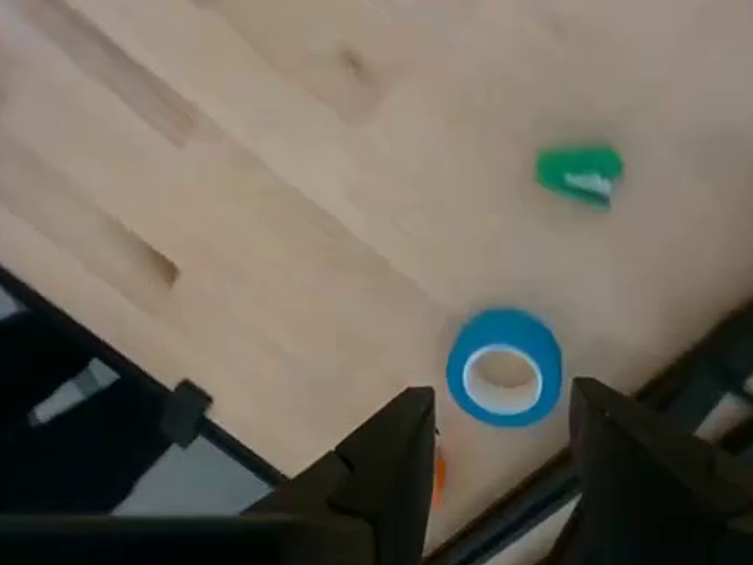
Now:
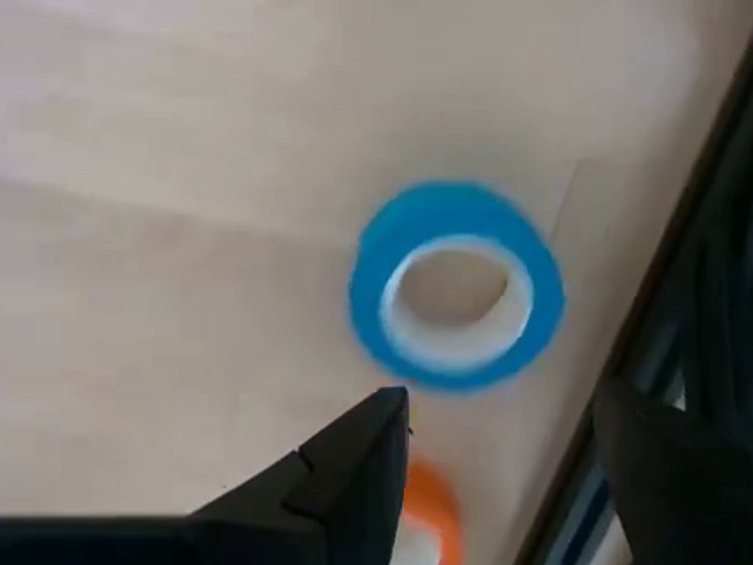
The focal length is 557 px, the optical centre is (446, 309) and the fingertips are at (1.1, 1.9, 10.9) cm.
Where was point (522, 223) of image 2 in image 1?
[557, 352]
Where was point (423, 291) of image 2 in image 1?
[487, 362]
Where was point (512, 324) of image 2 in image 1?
[525, 401]
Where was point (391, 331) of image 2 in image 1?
[466, 379]
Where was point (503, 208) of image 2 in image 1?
[550, 340]
